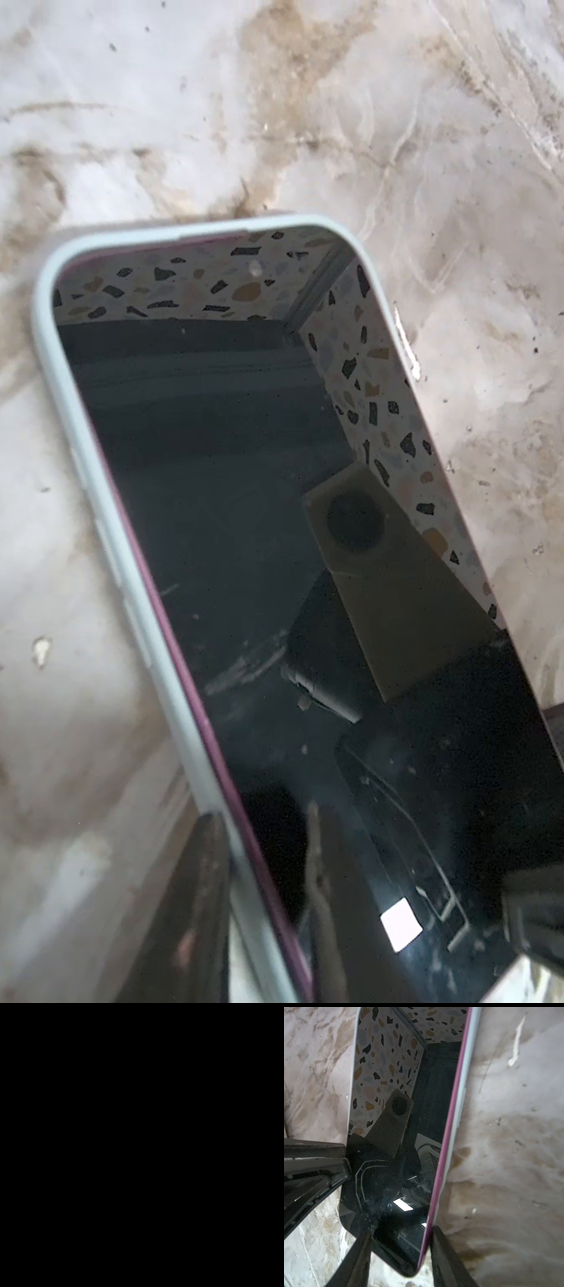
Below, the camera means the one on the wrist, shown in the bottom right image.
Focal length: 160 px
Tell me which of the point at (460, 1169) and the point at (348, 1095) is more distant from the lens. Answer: The point at (348, 1095).
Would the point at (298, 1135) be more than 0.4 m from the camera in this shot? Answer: No.
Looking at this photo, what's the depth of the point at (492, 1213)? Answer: Roughly 0.086 m.
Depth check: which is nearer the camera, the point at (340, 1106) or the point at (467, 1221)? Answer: The point at (467, 1221).
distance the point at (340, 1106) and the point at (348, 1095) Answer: Roughly 0.012 m.
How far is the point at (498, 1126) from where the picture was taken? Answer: Roughly 0.080 m.
